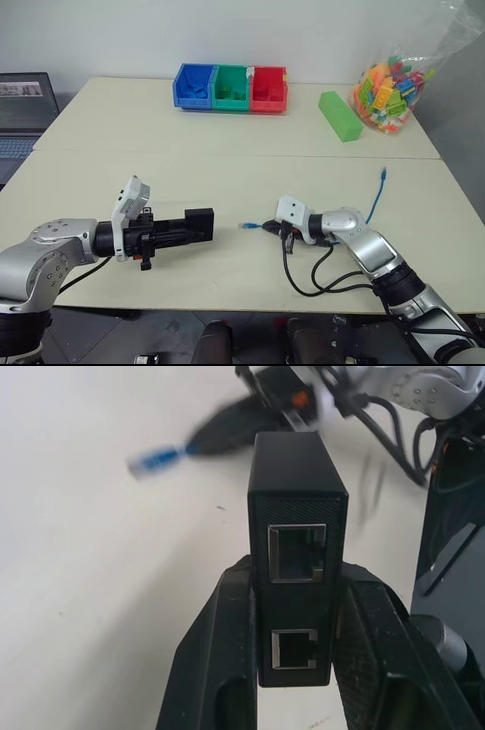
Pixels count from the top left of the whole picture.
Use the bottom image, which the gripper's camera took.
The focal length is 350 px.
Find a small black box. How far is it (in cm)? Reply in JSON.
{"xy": [296, 547], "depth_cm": 7.4}
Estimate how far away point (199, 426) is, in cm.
29.6
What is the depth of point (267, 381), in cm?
27.3
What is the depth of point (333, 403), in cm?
29.1
